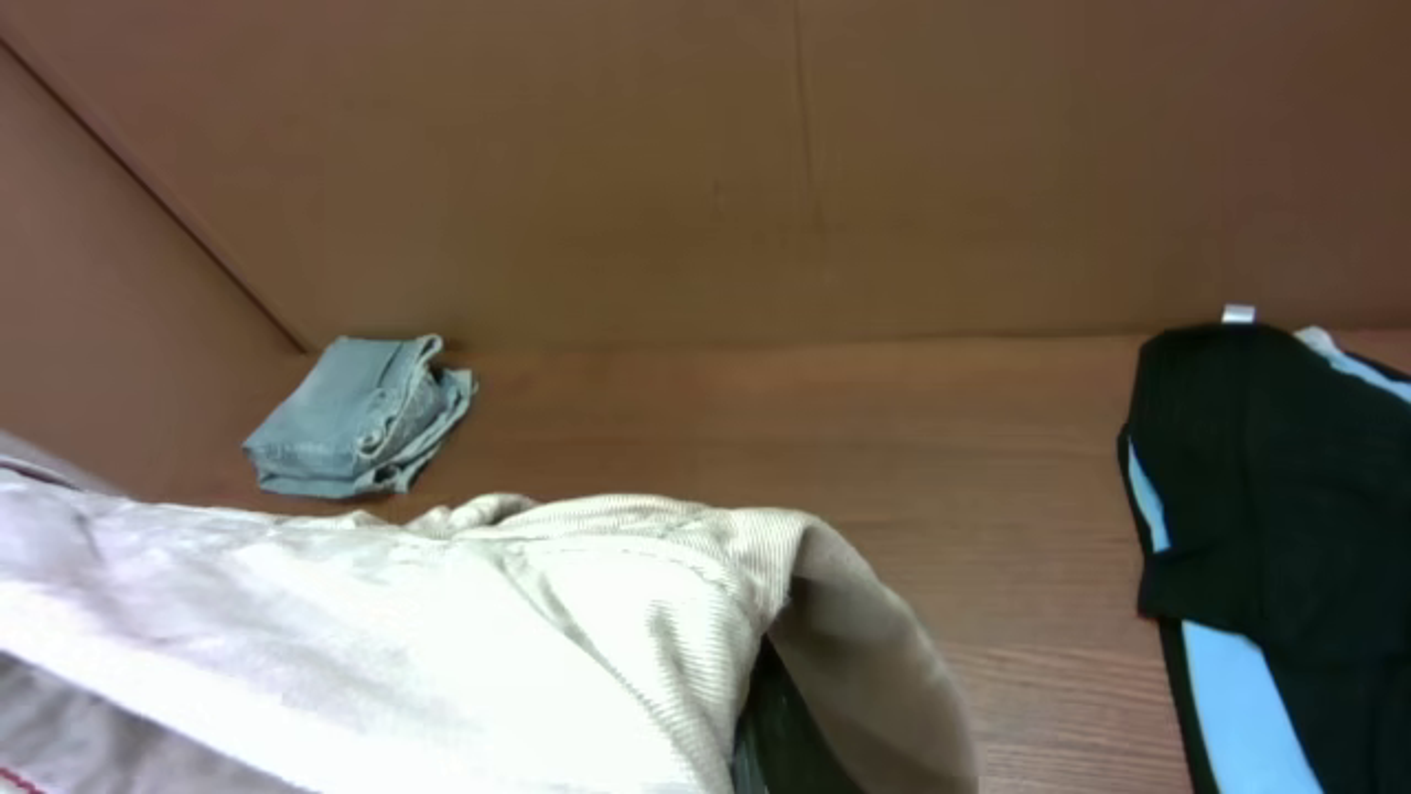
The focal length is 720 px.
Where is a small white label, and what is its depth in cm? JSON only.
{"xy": [1237, 312], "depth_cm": 74.4}
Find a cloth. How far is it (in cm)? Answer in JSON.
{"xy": [345, 442], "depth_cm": 91.5}
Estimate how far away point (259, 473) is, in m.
0.950
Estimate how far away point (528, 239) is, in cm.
85.4
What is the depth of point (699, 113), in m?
0.682
